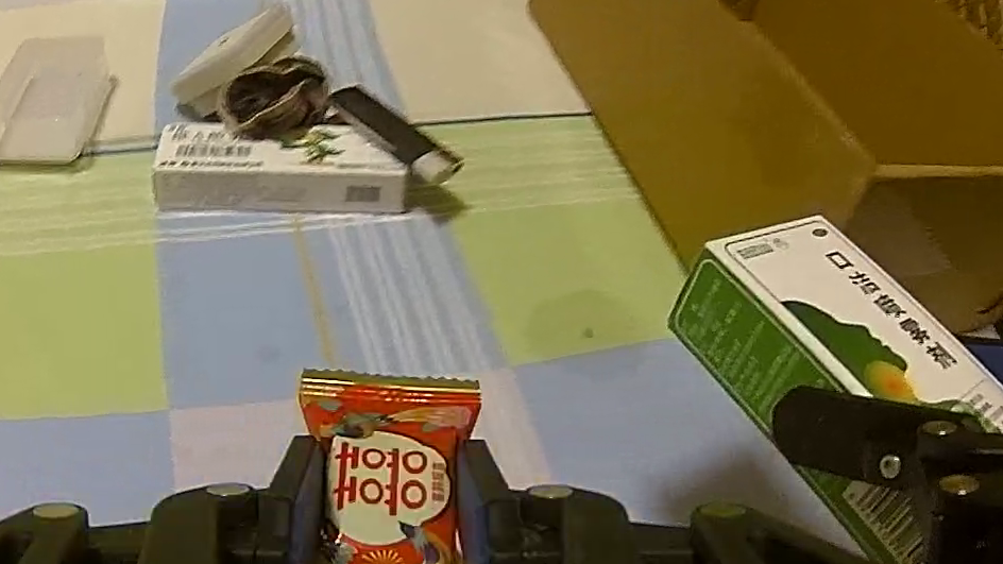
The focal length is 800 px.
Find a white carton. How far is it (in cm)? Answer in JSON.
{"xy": [204, 167], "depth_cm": 37.9}
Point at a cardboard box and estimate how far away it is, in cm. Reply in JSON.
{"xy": [765, 71], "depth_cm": 30.6}
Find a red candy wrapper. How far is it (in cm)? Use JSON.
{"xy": [393, 436], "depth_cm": 15.3}
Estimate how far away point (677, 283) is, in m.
0.391
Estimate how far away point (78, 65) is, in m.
0.437
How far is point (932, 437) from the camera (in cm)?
12.3
